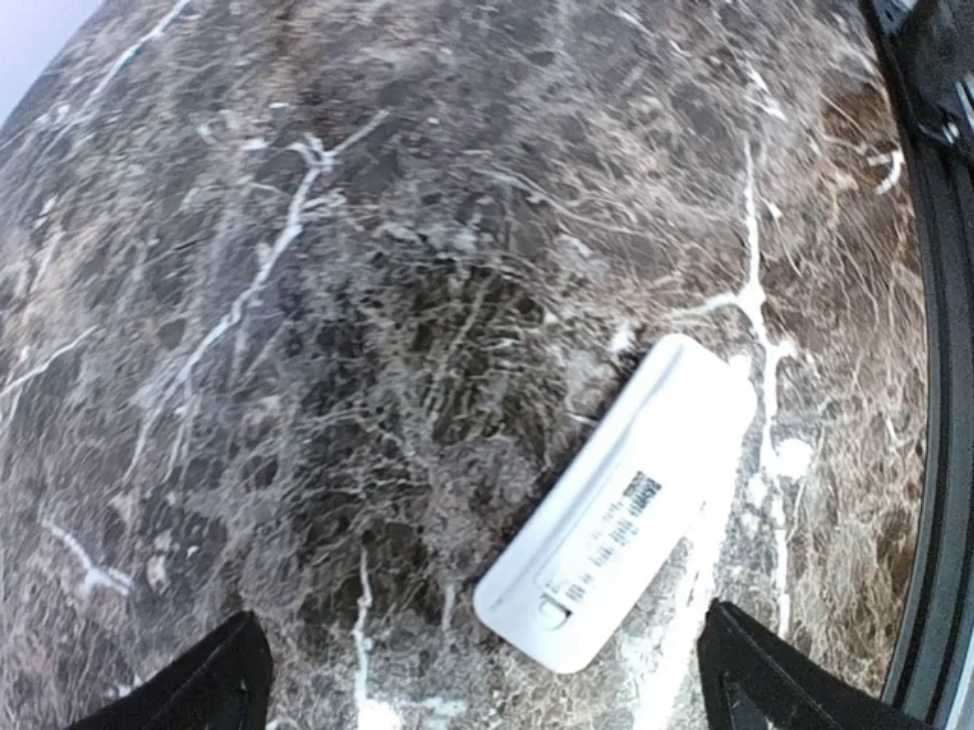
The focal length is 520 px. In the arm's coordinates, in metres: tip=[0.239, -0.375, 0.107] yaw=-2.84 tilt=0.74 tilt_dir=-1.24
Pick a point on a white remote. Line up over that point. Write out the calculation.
White remote: pixel (563, 586)
Going straight down, the gripper lands at: (492, 598)
Error right in the image: about 0.024 m
Error up in the image: about 0.003 m
Image right, in the arm's axes = (cos(yaw), sin(yaw)) = (cos(-2.84), sin(-2.84)) = (-0.955, -0.297)
Image up, in the arm's axes = (-sin(yaw), cos(yaw)) = (0.297, -0.955)
Move = error right * image right + error up * image up = 0.024 * (-0.955, -0.297) + 0.003 * (0.297, -0.955) = (-0.022, -0.010) m
Target = tip + move = (0.239, -0.375) + (-0.022, -0.010) = (0.217, -0.385) m
Length of the move = sqrt((-0.022)^2 + (-0.010)^2) = 0.024 m
Lined up already (within 0.02 m)? 0.024 >= 0.02, so no
